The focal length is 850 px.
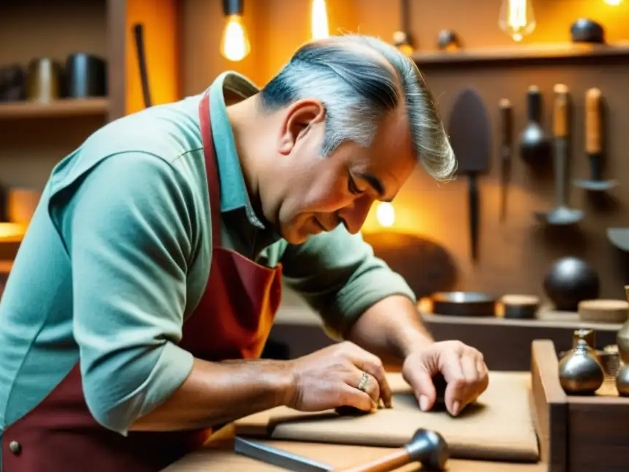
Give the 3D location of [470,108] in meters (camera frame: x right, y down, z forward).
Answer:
(0.55, -0.45, 3.05)

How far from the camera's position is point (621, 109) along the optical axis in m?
2.97

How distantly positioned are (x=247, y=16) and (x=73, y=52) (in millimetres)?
716

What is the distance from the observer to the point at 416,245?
312 cm

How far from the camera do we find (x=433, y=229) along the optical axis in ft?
10.3

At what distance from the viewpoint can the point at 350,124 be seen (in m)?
1.34

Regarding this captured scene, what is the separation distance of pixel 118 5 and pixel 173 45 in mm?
372

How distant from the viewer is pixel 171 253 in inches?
49.3

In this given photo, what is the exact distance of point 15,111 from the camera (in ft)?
10.5

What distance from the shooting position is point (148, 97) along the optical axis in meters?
3.01

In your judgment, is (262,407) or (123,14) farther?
(123,14)

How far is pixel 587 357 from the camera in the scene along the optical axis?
1176 mm

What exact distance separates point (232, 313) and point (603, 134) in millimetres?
1949

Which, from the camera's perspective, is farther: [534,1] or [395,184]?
[534,1]

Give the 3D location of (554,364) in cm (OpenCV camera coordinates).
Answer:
(39, 21, 137)

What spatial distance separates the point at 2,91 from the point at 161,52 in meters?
0.66

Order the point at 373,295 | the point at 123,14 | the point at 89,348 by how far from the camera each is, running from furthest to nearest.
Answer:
the point at 123,14, the point at 373,295, the point at 89,348

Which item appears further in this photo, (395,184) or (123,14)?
(123,14)

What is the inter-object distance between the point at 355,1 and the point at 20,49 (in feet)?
4.45

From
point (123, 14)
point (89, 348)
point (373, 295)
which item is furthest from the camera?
point (123, 14)

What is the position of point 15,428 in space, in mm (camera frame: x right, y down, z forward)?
(-482, 311, 1377)

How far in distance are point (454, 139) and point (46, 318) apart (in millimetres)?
2025

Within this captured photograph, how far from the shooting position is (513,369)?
2.56 m
